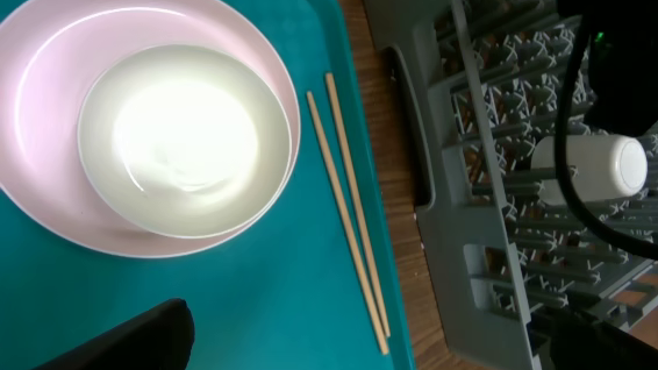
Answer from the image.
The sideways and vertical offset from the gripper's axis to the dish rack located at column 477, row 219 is 8.2 centimeters to the right and 8.1 centimeters down.
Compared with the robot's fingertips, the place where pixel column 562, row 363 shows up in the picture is lower.
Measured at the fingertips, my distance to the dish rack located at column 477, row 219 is 21.7 centimeters.
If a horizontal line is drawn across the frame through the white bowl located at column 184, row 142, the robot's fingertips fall below it.
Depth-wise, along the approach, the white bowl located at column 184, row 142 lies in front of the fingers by 18.1 centimeters.
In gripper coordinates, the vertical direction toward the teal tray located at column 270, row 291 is down.
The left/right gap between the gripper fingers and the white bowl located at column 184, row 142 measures 13.3 centimeters to the left.
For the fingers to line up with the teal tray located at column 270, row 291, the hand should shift 8.0 centimeters to the left.
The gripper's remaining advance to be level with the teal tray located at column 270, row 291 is 15.7 centimeters.
